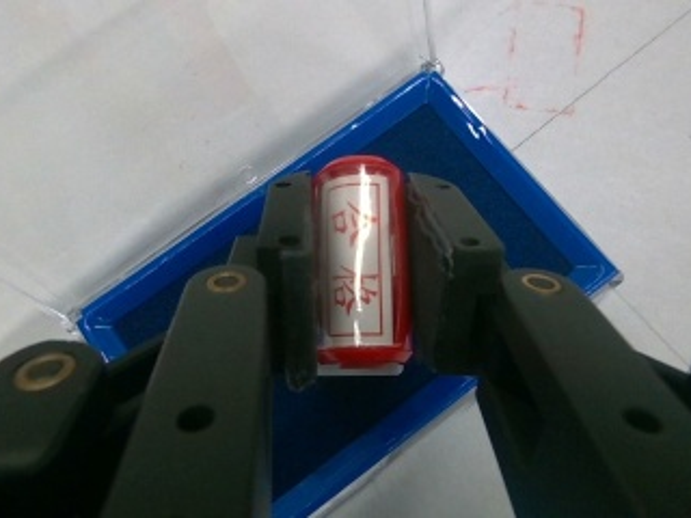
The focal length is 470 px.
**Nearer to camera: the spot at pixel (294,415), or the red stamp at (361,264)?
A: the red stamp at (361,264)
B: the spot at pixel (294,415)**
A: the red stamp at (361,264)

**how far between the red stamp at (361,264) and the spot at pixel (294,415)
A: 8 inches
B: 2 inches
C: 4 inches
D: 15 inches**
B: 2 inches

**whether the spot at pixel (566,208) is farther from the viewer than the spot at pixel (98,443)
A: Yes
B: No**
A: Yes

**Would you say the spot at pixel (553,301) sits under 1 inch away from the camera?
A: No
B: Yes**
A: No

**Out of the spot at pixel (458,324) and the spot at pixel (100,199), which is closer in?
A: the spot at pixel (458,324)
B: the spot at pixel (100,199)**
A: the spot at pixel (458,324)

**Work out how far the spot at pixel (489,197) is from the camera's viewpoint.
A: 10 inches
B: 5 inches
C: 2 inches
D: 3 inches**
B: 5 inches

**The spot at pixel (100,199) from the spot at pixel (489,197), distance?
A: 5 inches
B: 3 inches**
A: 5 inches

